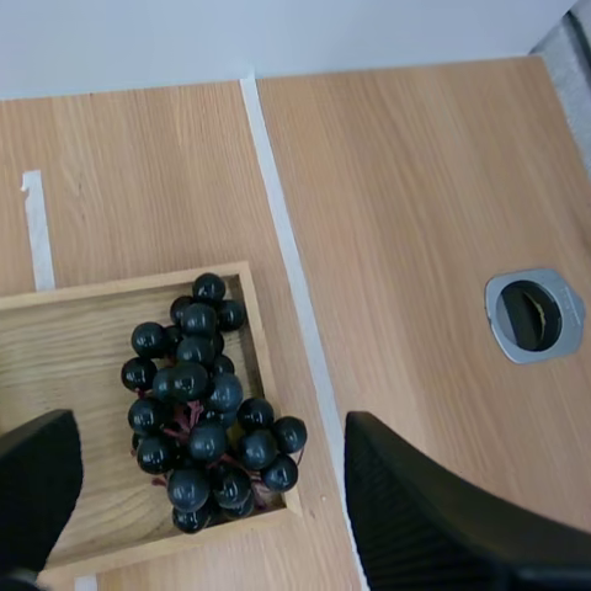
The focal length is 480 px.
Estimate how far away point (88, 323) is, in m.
0.300
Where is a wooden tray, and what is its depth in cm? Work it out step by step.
Position in the image: (57, 351)
Endpoints: (94, 285), (152, 556)
Size in pixels = sqrt((152 - 94)**2 + (556 - 285)**2) = 277 px
True size ~ 15.9 cm
Distance = focal length * true size / size in pixels = 480 * 15.9 / 277 = 27.6 cm
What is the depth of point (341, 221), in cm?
35.5
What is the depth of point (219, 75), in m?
0.364
